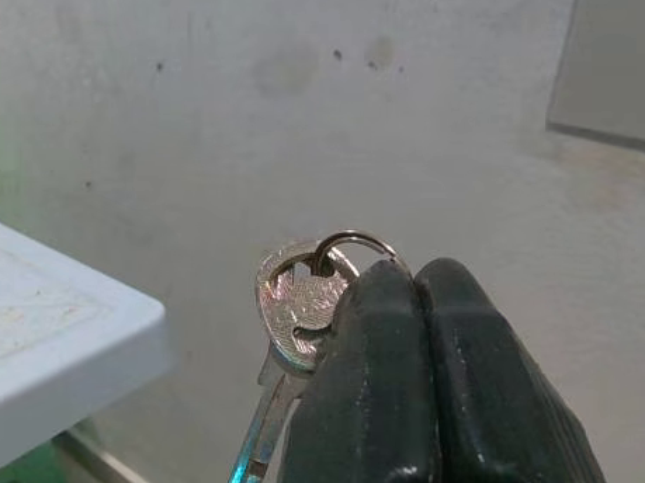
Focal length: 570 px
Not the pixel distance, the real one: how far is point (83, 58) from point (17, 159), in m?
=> approx. 0.259 meters
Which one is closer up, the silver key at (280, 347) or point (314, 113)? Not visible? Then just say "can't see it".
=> the silver key at (280, 347)
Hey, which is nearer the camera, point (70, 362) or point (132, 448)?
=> point (70, 362)
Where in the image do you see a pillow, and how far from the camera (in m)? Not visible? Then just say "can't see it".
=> can't see it
